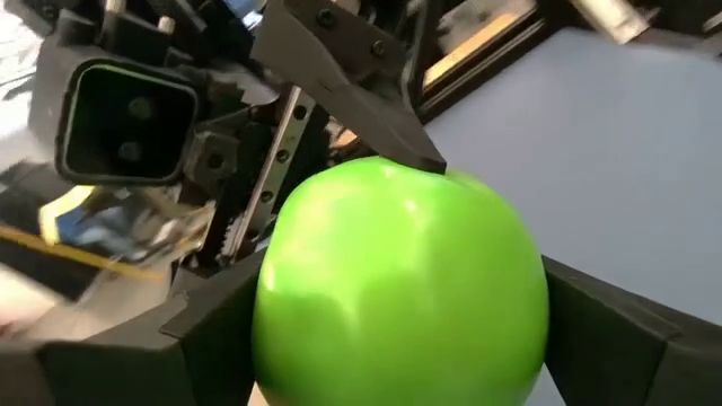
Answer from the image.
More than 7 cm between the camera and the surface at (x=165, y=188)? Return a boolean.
true
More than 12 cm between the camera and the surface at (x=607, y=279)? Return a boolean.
true
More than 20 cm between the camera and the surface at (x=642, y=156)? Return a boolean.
true
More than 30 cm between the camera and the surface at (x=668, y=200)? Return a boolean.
false
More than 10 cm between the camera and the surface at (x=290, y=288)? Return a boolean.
false
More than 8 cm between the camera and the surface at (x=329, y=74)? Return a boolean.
true
